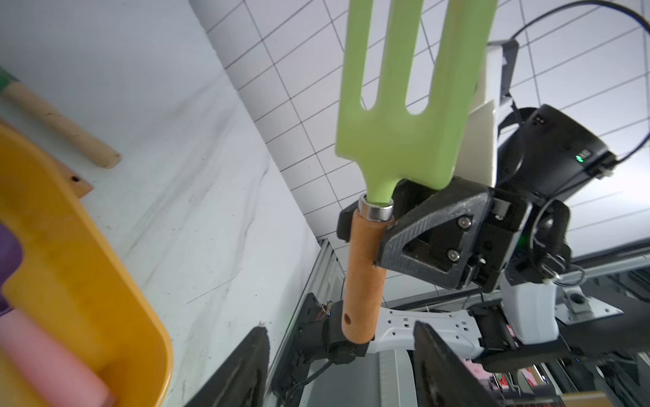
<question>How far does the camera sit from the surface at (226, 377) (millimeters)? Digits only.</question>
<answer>66</answer>
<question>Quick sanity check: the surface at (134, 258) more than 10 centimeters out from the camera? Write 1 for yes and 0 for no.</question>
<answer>1</answer>
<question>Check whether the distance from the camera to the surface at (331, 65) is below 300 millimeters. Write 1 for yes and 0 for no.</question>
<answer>0</answer>
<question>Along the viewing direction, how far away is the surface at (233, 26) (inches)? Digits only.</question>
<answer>21.2</answer>
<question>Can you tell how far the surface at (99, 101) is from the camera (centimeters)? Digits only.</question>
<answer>27.6</answer>
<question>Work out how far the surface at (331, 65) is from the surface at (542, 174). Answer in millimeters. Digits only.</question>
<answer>493</answer>
